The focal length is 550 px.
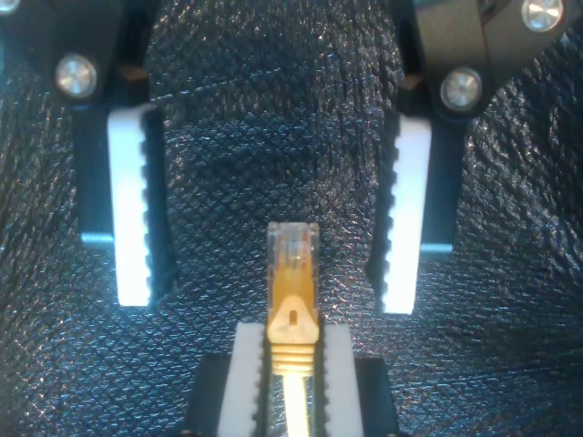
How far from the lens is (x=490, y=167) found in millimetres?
447

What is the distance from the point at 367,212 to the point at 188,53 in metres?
0.190

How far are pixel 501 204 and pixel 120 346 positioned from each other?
32.1cm

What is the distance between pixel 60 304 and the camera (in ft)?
1.437

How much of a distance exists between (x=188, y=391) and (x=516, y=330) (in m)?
0.261

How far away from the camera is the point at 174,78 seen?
1.444 ft

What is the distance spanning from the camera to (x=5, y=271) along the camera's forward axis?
44.0 centimetres

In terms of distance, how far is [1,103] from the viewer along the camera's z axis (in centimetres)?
44.1

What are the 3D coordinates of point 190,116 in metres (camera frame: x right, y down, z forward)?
(-0.085, -0.079, 0.441)

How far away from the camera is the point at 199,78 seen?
1.445 ft

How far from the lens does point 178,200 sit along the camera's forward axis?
1.447ft

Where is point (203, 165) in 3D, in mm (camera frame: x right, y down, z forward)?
(-75, -41, 442)

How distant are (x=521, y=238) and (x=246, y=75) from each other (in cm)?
25.5

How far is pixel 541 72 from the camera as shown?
451 mm
